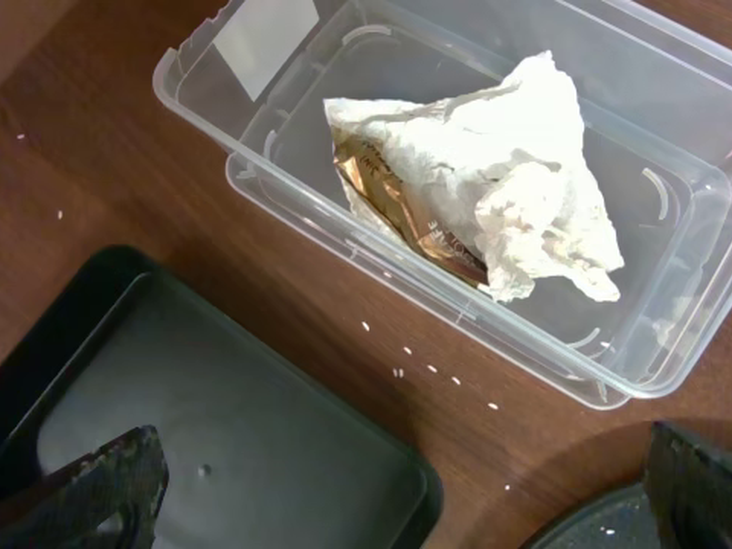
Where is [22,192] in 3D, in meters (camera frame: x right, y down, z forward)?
(-0.264, -0.063, 0.404)

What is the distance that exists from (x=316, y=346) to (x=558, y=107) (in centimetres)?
23.3

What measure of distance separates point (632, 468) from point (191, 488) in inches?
11.11

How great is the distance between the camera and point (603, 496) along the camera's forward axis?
0.287m

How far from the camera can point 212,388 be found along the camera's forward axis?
343 millimetres

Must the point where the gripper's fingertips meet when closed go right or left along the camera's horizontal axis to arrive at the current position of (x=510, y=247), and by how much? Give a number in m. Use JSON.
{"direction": "right", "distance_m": 0.080}

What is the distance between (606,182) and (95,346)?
1.250 ft

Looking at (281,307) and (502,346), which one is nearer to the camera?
(502,346)

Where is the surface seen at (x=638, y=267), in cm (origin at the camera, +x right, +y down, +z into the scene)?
(18.7, -0.5, 32.4)

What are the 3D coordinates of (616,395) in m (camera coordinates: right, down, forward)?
(0.161, 0.078, 0.304)

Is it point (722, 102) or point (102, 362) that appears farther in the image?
point (102, 362)

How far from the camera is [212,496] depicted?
326 millimetres

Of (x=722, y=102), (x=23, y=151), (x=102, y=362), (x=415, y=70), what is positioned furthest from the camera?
(x=23, y=151)

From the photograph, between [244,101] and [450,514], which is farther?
[244,101]

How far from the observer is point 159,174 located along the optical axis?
39.2cm

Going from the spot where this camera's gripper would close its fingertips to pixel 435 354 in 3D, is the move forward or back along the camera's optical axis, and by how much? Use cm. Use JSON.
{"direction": "forward", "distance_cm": 23.6}

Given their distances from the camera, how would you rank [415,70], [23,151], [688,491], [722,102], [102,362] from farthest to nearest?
[23,151] → [415,70] → [102,362] → [722,102] → [688,491]

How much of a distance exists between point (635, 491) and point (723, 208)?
19.8cm

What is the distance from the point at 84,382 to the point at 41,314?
0.062 m

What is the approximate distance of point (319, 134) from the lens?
1.242 ft

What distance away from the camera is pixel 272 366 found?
1.115ft

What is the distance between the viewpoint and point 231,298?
1.180ft

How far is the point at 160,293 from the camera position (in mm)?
365

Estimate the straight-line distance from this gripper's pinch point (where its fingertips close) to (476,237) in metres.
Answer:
0.235

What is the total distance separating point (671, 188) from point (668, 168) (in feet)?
0.050

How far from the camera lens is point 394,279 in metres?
0.345

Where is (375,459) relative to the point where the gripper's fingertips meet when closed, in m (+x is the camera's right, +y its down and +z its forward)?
(0.000, 0.085, 0.222)
